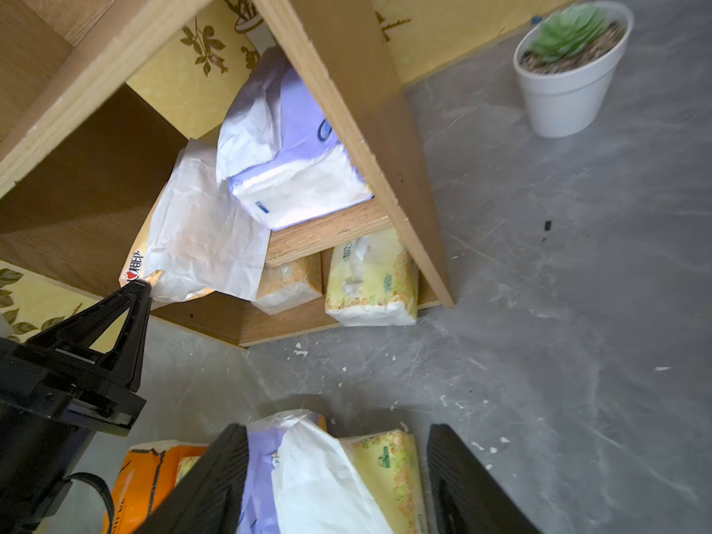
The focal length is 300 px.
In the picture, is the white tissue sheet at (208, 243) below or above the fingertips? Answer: Above.
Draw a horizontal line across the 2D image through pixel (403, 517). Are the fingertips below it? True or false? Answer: False.
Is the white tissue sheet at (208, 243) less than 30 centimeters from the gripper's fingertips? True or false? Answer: True.
